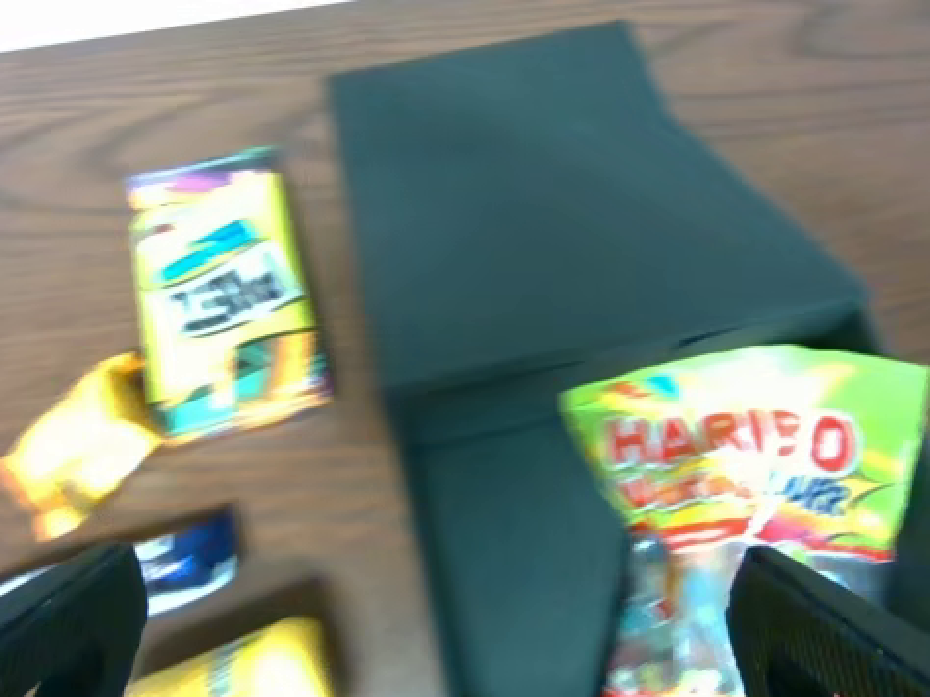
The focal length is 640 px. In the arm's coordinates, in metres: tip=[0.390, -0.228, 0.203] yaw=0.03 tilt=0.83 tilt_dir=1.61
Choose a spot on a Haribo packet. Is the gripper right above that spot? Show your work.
Haribo packet: pixel (748, 442)
Where the gripper would land: (433, 599)
Offset right in the image ~ 0.131 m
Offset up in the image ~ 0.061 m
Image right, in the arm's axes = (cos(yaw), sin(yaw)) = (cos(0.03), sin(0.03)) = (1.000, 0.030)
Image up, in the arm's axes = (-sin(yaw), cos(yaw)) = (-0.030, 1.000)
Move = offset right * image right + offset up * image up = 0.131 * (1.000, 0.030) + 0.061 * (-0.030, 1.000) = (0.129, 0.065) m
New position = tip + move = (0.390, -0.228) + (0.129, 0.065) = (0.519, -0.163) m
Length of the move = sqrt(0.129**2 + 0.065**2) = 0.144 m
Lined up (within 0.02 m)? 0.144 >= 0.02, so no
